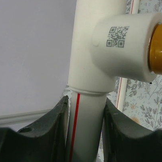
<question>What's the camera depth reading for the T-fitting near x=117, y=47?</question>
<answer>0.088 m.</answer>
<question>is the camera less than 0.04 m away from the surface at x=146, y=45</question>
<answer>No.</answer>
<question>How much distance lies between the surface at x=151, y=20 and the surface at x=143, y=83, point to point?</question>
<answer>0.422 m.</answer>
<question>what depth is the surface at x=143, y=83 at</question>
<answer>0.469 m.</answer>
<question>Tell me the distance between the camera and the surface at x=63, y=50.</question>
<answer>0.612 m.</answer>
